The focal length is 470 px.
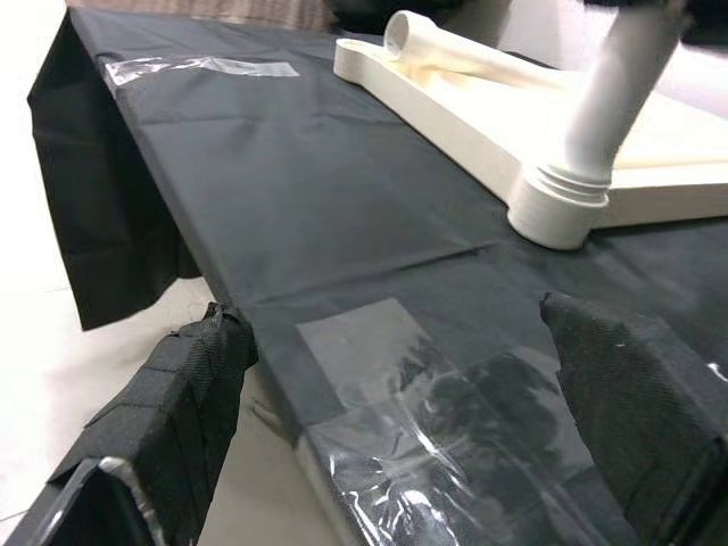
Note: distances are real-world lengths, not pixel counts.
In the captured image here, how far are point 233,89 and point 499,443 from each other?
347 millimetres

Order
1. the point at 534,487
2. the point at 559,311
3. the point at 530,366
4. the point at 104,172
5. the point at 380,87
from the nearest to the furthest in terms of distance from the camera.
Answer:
the point at 559,311, the point at 534,487, the point at 530,366, the point at 380,87, the point at 104,172

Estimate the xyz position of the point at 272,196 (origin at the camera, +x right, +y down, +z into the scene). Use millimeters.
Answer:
(-54, -44, 265)

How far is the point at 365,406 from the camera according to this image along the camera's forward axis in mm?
168

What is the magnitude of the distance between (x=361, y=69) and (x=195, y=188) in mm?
279

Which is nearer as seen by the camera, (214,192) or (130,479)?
(130,479)

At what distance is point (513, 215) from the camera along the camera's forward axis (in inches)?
11.66

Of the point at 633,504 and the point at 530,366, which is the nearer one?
the point at 633,504

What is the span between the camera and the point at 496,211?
0.31 meters

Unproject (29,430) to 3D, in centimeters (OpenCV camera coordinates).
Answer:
(-55.7, 26.0, 75.5)

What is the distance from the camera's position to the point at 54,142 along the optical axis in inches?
22.34

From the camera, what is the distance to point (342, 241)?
244mm

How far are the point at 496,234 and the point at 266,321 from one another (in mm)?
159

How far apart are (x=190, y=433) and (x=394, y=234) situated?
0.20 metres

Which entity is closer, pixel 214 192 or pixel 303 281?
pixel 303 281

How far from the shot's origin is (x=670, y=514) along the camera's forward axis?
0.07 metres

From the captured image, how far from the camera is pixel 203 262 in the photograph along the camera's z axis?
0.738 ft

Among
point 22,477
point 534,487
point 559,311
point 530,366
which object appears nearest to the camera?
point 559,311

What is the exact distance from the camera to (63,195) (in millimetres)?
604

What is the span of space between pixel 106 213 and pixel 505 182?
560 millimetres

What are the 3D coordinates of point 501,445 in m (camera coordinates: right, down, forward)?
(0.049, 0.062, 0.166)

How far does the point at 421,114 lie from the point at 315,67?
0.513ft

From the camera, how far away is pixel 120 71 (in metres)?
0.37
